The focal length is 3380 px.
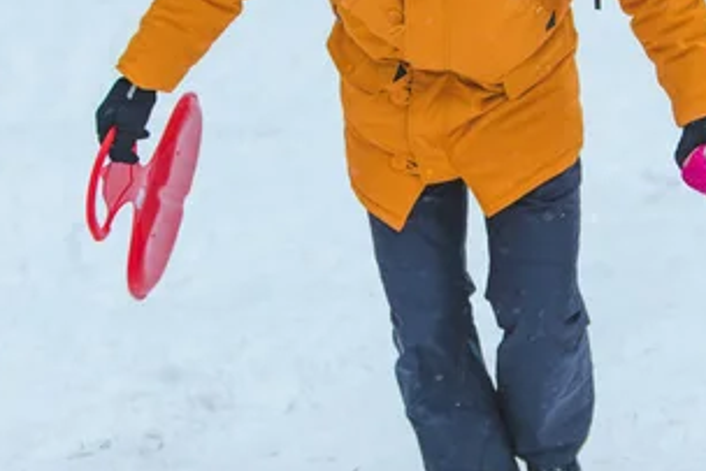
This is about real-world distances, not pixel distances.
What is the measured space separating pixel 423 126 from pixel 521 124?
0.86ft

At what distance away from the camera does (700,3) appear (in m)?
7.63

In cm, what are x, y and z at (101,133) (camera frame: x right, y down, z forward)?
(-60, -24, 804)

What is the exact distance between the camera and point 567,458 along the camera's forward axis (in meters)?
8.72

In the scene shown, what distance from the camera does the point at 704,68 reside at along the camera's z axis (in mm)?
7577

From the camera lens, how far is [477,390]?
8568 millimetres

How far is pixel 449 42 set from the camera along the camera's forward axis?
7513 millimetres

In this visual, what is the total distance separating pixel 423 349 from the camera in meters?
8.45

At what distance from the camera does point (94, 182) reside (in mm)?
8384

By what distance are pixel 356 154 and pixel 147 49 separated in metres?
0.62

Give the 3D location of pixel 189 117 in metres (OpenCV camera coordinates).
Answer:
(-0.45, -0.33, 9.40)

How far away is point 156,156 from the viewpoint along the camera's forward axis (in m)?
9.14

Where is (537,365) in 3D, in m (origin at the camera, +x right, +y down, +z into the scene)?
(0.46, 0.32, 8.38)

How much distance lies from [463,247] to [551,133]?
1.70 ft

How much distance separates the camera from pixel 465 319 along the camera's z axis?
28.1 ft

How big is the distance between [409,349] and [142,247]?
0.80m
